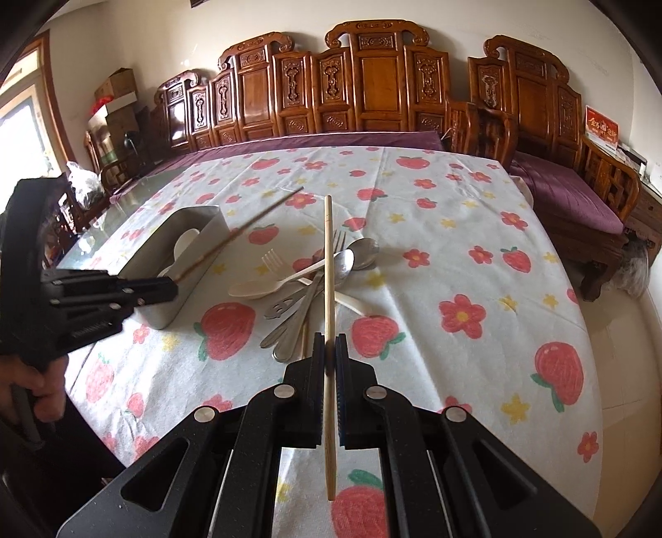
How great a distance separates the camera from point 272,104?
1159mm

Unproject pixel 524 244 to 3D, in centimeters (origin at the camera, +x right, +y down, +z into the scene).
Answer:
(29.9, -5.4, 30.5)

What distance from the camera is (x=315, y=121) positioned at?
3.821ft

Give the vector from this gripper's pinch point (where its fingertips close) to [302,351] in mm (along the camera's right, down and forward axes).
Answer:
(-28, 33, 111)

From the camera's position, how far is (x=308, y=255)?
0.340 m

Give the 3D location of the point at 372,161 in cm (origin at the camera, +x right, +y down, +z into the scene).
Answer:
(9.9, -27.4, 54.4)

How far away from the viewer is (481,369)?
0.200 metres

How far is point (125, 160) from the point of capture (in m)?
1.285

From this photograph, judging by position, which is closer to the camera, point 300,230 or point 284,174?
point 300,230

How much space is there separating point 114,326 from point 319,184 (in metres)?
0.444

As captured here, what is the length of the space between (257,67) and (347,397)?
5.346 ft

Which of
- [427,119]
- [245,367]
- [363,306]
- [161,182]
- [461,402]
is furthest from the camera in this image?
[427,119]

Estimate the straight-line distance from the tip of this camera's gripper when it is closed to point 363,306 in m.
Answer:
0.142

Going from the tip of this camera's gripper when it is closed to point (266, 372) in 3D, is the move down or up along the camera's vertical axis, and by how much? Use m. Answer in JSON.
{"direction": "down", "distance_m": 0.053}

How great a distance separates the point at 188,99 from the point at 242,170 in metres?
1.363

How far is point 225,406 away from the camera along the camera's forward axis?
0.678 ft

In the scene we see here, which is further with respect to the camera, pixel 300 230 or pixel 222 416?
pixel 300 230

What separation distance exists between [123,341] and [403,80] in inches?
54.89

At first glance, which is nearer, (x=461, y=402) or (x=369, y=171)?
(x=461, y=402)

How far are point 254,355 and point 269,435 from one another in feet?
0.649

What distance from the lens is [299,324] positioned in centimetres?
26.2

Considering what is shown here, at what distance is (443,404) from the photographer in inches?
7.34

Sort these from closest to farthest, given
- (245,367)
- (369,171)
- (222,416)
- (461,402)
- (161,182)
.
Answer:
(222,416)
(461,402)
(245,367)
(369,171)
(161,182)

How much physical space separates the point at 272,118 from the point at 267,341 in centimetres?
138.8

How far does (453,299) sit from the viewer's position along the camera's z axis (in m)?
0.260

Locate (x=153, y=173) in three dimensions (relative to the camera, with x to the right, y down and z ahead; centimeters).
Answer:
(-118.0, -70.9, 130.1)

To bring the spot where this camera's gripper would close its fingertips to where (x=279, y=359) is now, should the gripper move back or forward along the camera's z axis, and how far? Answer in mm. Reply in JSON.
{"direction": "forward", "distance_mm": 108}
